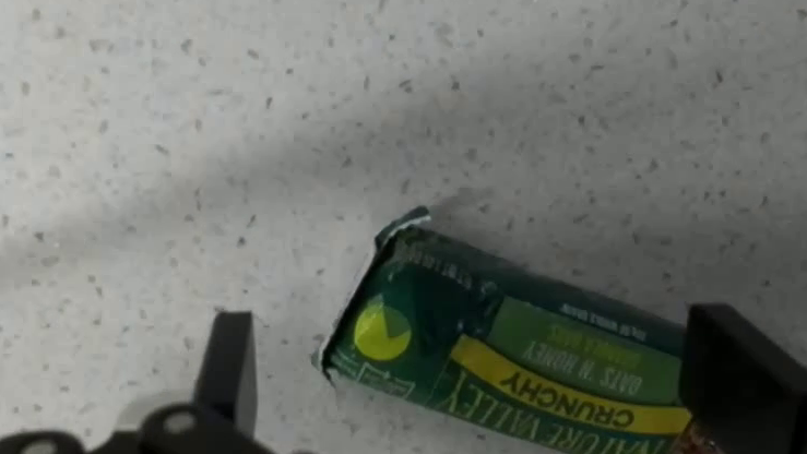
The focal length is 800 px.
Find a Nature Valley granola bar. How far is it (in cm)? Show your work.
Location: (541, 371)
Opposite edges: (532, 442), (590, 291)
Apparent span = sqrt((590 - 532)^2 + (442 - 291)^2) = 162 px
True span ≈ 4.1 cm
Distance = focal length * true span / apparent span = 800 * 4.1 / 162 = 20.2 cm
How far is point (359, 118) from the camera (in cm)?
19.7
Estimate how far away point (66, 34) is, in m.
0.188
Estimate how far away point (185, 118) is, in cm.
19.5
